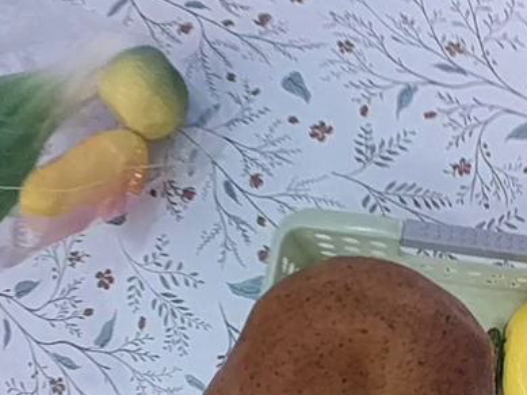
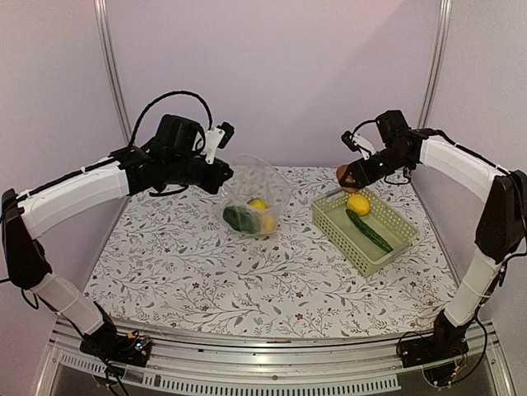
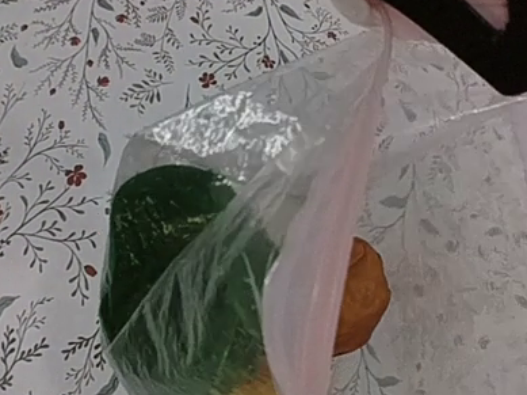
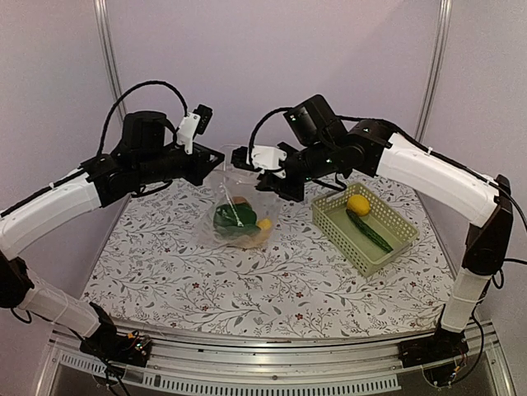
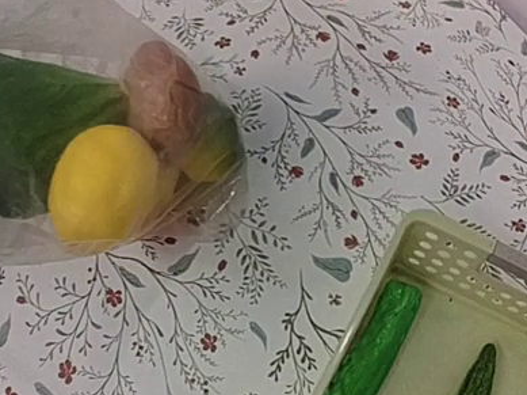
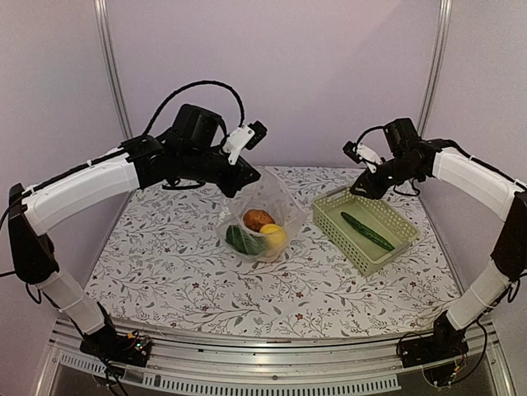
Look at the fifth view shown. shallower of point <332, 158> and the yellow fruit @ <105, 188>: the yellow fruit @ <105, 188>
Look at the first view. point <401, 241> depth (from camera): 22 cm
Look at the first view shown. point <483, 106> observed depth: 32 cm
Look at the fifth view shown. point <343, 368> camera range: 30 cm
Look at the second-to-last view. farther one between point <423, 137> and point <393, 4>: point <393, 4>
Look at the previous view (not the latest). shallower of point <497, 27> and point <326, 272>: point <326, 272>
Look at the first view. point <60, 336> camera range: 34 cm
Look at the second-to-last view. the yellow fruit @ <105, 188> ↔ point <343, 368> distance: 19 cm
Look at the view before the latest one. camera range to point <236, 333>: 34 cm
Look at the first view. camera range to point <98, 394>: 31 cm
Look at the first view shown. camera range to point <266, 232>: 32 cm
